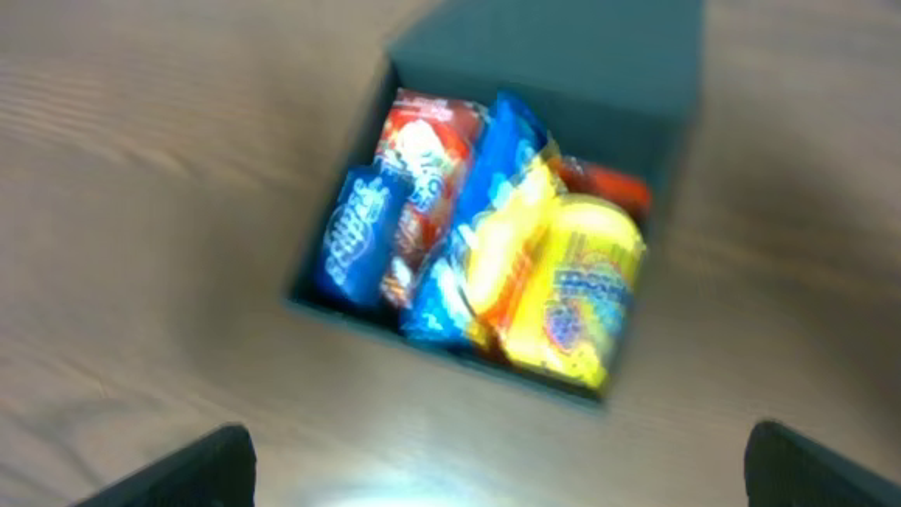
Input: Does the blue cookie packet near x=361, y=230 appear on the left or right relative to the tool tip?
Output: Left.
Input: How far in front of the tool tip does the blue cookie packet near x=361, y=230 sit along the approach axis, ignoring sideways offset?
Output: 21.6 centimeters.
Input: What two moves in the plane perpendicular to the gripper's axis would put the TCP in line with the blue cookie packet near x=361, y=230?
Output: Left: 8.1 centimeters, down: 3.0 centimeters.
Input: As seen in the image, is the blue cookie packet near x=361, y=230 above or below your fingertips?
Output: Above.
